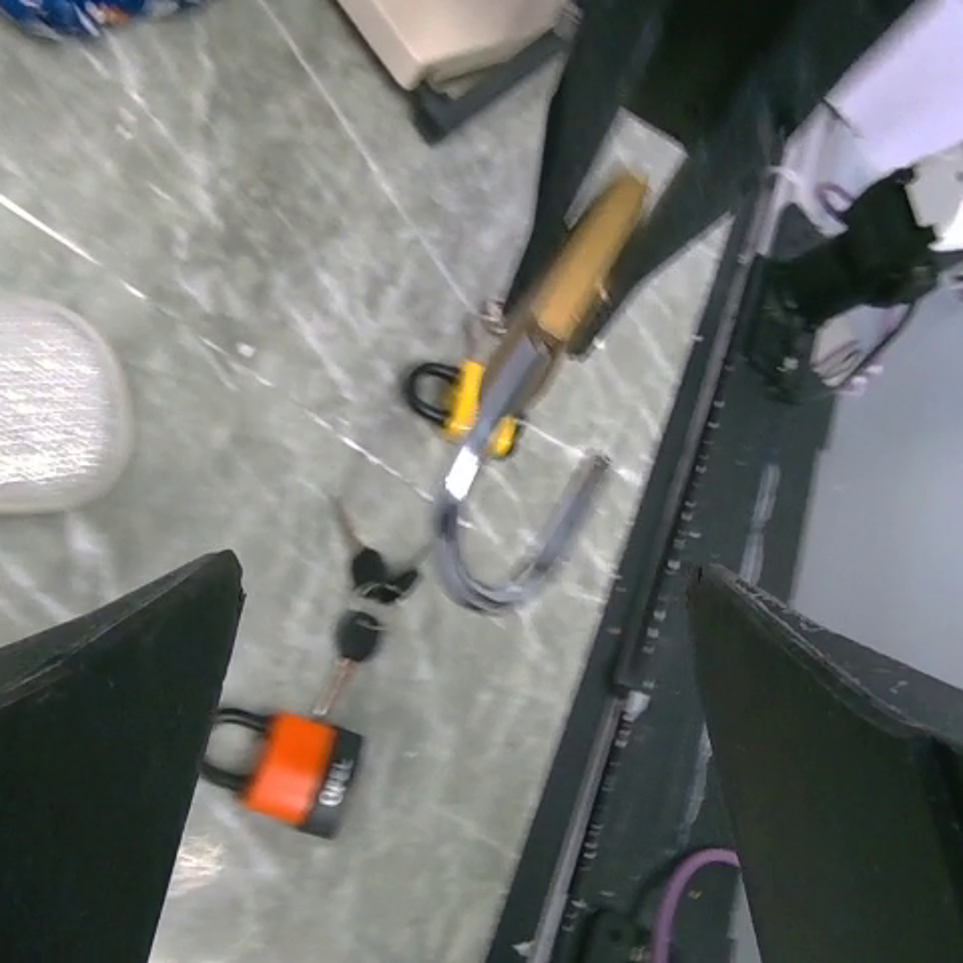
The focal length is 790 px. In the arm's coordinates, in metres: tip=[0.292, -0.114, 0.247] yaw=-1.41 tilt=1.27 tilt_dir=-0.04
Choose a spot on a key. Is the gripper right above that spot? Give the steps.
Key: at (358, 636)
Spot straight below the gripper: (192, 673)
Error right in the image: about 0.073 m
Error up in the image: about 0.022 m
Image right, in the arm's axes = (cos(yaw), sin(yaw)) = (cos(-1.41), sin(-1.41)) = (0.160, -0.987)
Image up, in the arm's axes = (-sin(yaw), cos(yaw)) = (0.987, 0.160)
Move = error right * image right + error up * image up = 0.073 * (0.160, -0.987) + 0.022 * (0.987, 0.160) = (0.033, -0.069) m
New position = tip + move = (0.292, -0.114) + (0.033, -0.069) = (0.325, -0.183) m
Distance to move = sqrt(0.033^2 + (-0.069)^2) = 0.076 m
Lined up (within 0.02 m)? 0.076 >= 0.02, so no
